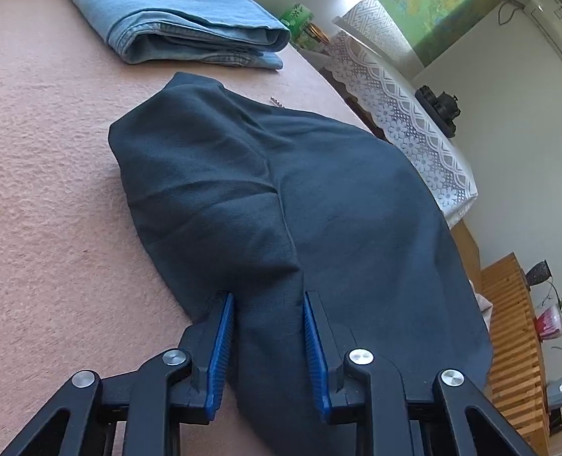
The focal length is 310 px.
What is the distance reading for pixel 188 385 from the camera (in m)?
0.070

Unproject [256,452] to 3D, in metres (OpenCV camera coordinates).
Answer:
(-0.009, 0.097, 0.106)

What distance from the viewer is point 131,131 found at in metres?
0.119

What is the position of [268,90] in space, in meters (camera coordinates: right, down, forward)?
(-0.012, -0.147, 0.305)

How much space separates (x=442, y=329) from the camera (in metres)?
0.180

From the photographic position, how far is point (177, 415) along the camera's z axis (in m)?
0.063

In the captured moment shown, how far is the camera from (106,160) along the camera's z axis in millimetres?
133

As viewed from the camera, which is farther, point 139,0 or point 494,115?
point 494,115

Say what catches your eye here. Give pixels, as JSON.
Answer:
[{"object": "pink blanket", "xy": [0, 169]}, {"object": "lace-covered table", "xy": [402, 114]}]

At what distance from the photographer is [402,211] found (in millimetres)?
206

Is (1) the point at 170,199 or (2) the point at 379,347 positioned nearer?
(1) the point at 170,199

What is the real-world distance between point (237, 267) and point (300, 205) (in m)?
0.070

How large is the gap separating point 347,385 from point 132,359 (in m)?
0.077

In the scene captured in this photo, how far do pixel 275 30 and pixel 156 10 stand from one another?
0.529 ft

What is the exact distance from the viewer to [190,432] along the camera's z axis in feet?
0.311

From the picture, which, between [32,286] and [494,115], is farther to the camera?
[494,115]

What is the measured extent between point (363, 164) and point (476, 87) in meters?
2.069

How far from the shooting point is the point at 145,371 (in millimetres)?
68
